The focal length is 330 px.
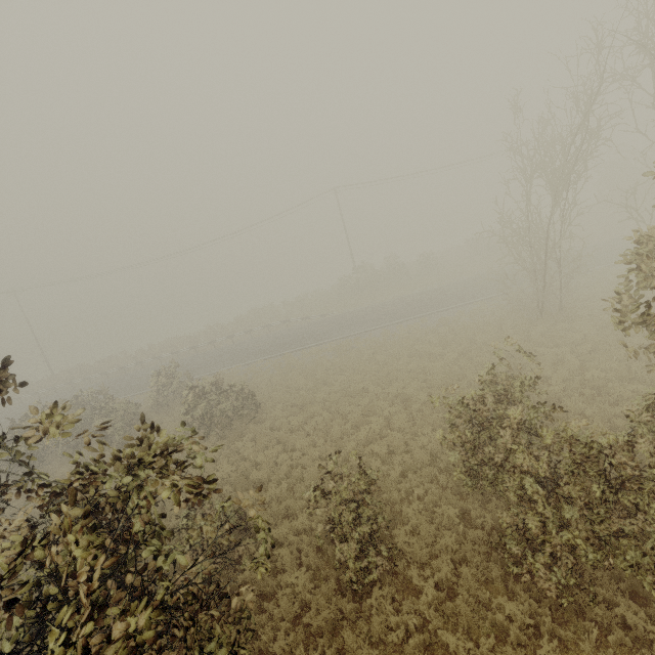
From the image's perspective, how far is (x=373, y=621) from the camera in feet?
22.5

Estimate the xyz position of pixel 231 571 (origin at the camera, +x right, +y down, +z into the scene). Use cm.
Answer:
(-263, 670, 898)

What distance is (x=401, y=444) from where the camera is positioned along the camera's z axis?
12.0 meters

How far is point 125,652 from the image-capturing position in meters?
3.35

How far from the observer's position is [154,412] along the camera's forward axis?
21.6 metres

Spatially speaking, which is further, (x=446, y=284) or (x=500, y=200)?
(x=500, y=200)

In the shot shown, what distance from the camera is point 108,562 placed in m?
2.73

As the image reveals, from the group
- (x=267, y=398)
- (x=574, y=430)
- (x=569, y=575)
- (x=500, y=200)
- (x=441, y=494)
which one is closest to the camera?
(x=574, y=430)

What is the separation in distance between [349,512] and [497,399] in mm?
4760

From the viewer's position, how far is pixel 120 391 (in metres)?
28.7

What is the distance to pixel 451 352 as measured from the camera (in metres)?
17.8

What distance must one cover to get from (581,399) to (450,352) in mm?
6284

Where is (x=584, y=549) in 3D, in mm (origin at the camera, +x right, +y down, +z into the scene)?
(4372, 3763, 5562)

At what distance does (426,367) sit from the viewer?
55.9ft

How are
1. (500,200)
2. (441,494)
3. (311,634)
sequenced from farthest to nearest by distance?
1. (500,200)
2. (441,494)
3. (311,634)

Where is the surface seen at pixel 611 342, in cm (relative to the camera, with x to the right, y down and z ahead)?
(1220, 64, 1407)

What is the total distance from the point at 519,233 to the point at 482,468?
13392 millimetres

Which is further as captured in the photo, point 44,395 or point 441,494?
point 44,395

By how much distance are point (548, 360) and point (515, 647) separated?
1176 cm

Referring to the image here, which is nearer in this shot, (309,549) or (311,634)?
(311,634)

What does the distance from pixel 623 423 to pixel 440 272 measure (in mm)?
29566
